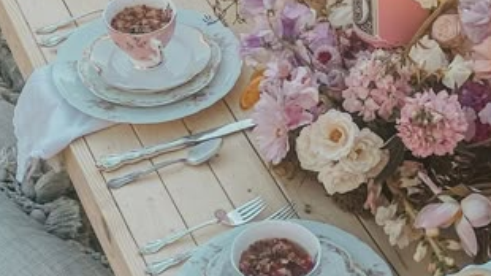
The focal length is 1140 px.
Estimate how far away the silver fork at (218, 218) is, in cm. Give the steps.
Edge pixels: (142, 248), (265, 205)
True span parallel to the image plane ≈ 18.6 cm
Span in pixels = √((265 - 142)² + (248 - 205)²) = 130 px
Distance = focal length · true span / span in pixels = 1140 · 18.6 / 130 = 163.1 cm
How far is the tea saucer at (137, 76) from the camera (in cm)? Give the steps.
Edge pixels: (79, 68), (216, 54)
True span parallel to the image plane ≈ 22.4 cm
Span in pixels = √((216 - 79)² + (68 - 54)²) = 138 px
Distance = focal length · true span / span in pixels = 1140 · 22.4 / 138 = 185.0 cm
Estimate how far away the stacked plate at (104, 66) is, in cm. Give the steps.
Edge pixels: (50, 75), (241, 62)
True span parallel to the image plane ≈ 30.7 cm
Span in pixels = √((241 - 50)² + (75 - 62)²) = 191 px
Distance = focal length · true span / span in pixels = 1140 · 30.7 / 191 = 183.2 cm
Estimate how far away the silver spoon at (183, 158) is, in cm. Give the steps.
Edge pixels: (109, 189), (223, 146)
True span parallel to the image plane ≈ 18.4 cm
Span in pixels = √((223 - 109)² + (189 - 146)²) = 122 px
Distance = focal length · true span / span in pixels = 1140 · 18.4 / 122 = 171.9 cm
